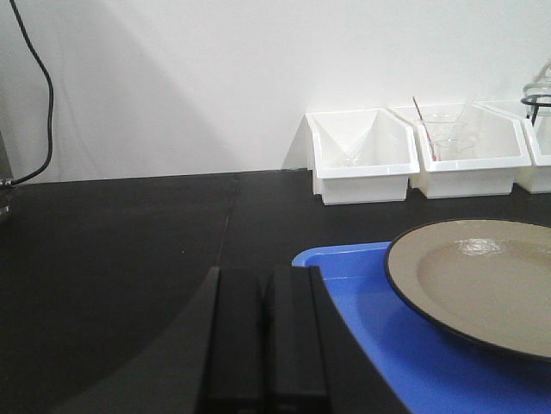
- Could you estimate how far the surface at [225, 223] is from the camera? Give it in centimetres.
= 64
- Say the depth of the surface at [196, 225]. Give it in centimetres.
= 64
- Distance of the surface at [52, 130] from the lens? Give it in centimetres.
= 83
